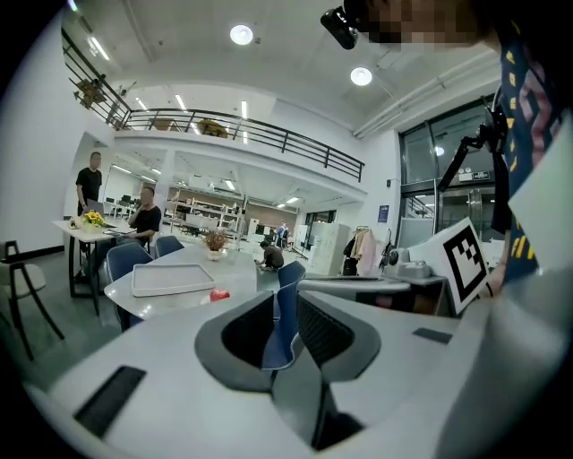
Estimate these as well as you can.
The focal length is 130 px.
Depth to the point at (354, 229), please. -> It's about 391.9 centimetres away.
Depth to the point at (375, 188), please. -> It's about 331.4 centimetres away.
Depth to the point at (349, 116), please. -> It's about 348.6 centimetres away.
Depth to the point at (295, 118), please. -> It's about 334.0 centimetres away.
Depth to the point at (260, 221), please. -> It's about 622.2 centimetres away.
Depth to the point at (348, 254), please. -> It's about 323.4 centimetres away.
